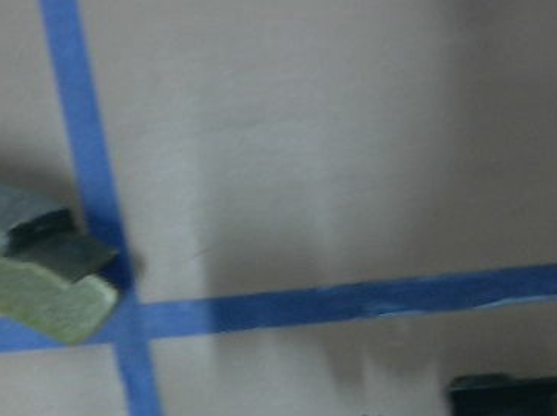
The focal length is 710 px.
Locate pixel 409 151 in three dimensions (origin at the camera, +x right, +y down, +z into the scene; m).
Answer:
(0.032, -0.014, 0.175)

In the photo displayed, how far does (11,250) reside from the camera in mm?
162

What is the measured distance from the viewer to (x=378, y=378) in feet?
0.61

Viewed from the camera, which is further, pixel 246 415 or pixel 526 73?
pixel 246 415

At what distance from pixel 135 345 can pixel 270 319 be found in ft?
0.12

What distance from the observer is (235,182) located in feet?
0.60

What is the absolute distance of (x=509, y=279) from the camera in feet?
0.58

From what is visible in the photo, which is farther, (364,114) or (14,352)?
(14,352)

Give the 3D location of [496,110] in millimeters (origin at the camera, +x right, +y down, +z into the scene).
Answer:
(53, -24, 170)

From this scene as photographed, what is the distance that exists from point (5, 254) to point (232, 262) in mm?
54

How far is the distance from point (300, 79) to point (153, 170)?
44 mm

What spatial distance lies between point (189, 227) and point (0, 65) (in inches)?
2.47

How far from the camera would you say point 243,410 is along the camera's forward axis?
193 millimetres

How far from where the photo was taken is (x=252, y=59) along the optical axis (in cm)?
17.6

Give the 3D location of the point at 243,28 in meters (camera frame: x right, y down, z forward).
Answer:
(-0.009, -0.044, 0.175)

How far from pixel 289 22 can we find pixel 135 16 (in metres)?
0.04

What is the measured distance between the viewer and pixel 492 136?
17.1 centimetres

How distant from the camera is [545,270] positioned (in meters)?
0.17

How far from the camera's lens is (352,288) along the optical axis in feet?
0.60
